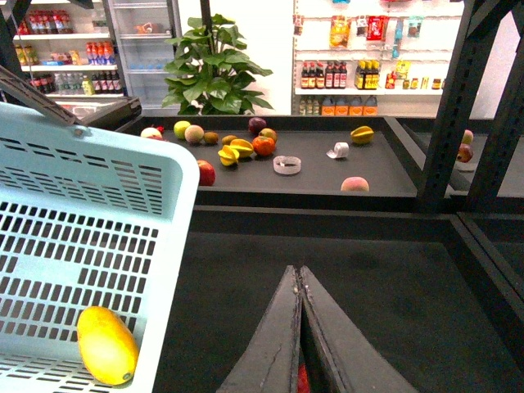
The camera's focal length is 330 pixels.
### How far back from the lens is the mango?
0.365 meters.

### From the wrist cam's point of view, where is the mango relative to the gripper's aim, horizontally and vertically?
Left 0.183 meters, down 0.254 meters.

